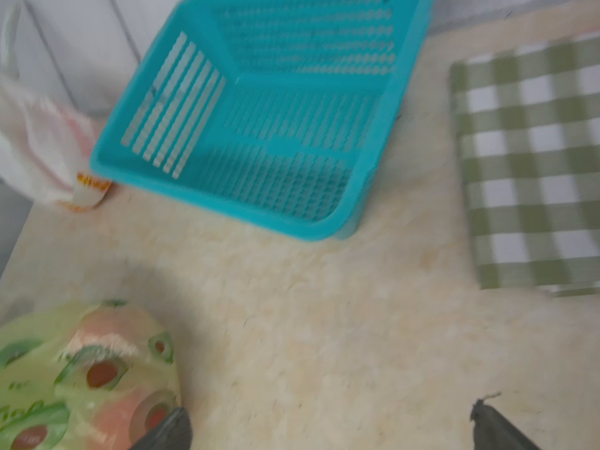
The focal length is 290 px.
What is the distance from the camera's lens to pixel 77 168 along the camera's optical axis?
0.431 m

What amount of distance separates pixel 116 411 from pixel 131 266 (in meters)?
0.226

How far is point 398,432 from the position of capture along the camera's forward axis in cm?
22.1

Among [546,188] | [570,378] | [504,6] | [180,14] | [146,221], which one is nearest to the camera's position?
[570,378]

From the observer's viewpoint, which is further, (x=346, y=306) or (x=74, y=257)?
(x=74, y=257)

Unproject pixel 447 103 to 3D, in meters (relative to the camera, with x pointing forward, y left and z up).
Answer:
(0.312, -0.167, 0.125)

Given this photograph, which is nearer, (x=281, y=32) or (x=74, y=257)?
(x=281, y=32)

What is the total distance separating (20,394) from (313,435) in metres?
0.255

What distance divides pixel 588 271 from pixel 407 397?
0.168 metres

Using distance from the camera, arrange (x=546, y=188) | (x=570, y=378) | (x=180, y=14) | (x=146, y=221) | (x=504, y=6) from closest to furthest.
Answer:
(x=570, y=378) → (x=546, y=188) → (x=504, y=6) → (x=180, y=14) → (x=146, y=221)

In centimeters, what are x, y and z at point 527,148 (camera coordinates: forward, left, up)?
(24.4, -21.0, 6.5)

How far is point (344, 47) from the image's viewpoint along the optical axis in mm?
348

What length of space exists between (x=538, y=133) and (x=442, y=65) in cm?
14.0

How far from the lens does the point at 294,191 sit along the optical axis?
352mm

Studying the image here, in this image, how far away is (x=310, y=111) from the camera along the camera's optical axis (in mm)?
391

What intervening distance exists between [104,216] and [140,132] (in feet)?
0.642

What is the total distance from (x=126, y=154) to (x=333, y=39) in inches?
11.05

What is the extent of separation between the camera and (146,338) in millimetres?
317

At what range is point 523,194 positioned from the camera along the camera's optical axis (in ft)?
0.755

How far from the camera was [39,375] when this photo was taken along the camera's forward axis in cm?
28.3

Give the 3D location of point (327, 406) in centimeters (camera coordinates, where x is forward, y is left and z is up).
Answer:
(25.5, -2.7, -15.8)

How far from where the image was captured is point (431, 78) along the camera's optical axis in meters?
0.333
